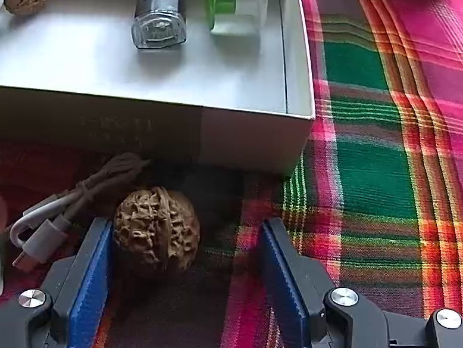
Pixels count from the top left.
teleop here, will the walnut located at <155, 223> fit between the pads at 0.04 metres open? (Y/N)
Y
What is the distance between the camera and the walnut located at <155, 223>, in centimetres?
The walnut located at <155, 223> sits 10.8 centimetres from the camera.
